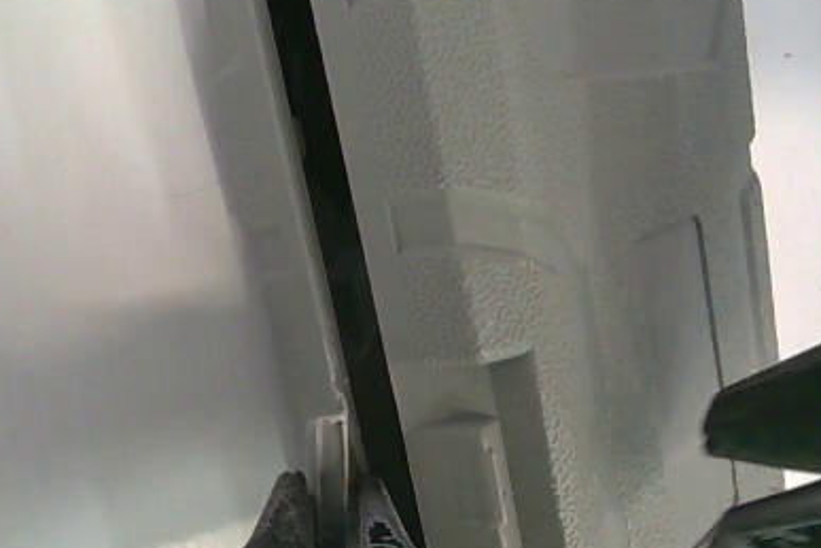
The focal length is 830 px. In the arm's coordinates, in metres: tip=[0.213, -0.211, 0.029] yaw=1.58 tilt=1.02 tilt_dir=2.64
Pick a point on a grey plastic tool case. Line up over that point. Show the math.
Grey plastic tool case: pixel (535, 41)
Spot straight below the gripper: (266, 484)
Gap right in the image ≈ 0.018 m
Gap up in the image ≈ 0.076 m
Image right, in the arm's axes = (cos(yaw), sin(yaw)) = (cos(1.58), sin(1.58)) = (-0.009, 1.000)
Image up, in the arm's axes = (-sin(yaw), cos(yaw)) = (-1.000, -0.009)
Move = gap right × image right + gap up × image up = 0.018 × (-0.009, 1.000) + 0.076 × (-1.000, -0.009) = (-0.076, 0.017) m
New position = tip + move = (0.213, -0.211) + (-0.076, 0.017) = (0.137, -0.194) m
Length of the move = √((-0.076)² + 0.017²) = 0.078 m
Lined up already (within 0.02 m)? 0.078 ≥ 0.02, so no
